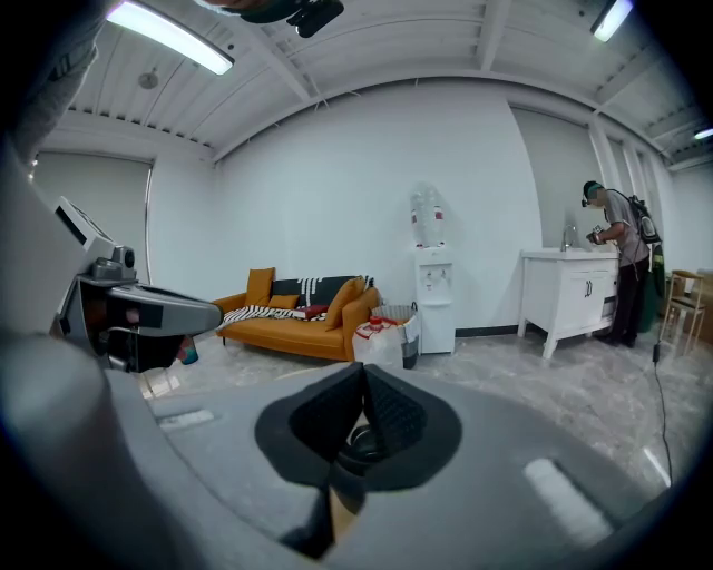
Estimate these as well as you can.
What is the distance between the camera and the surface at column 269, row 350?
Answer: 1.50m
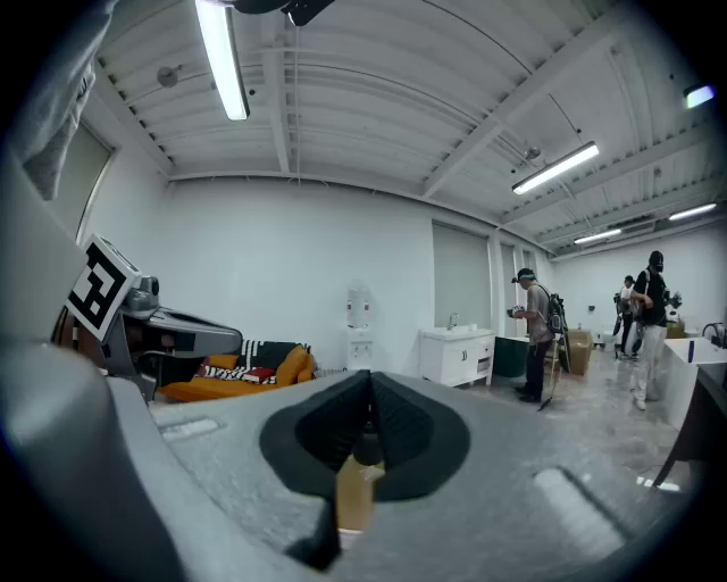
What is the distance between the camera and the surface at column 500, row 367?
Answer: 2.20m
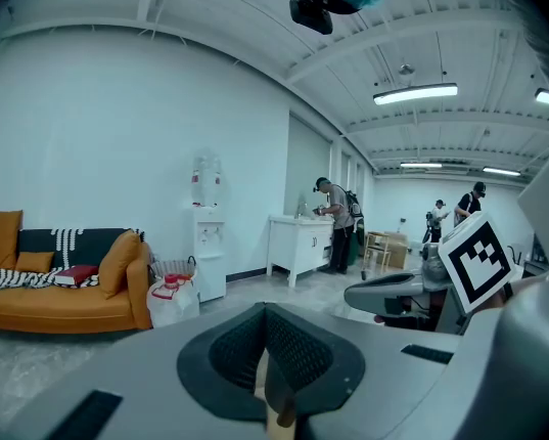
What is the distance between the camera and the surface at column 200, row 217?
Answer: 1.16m
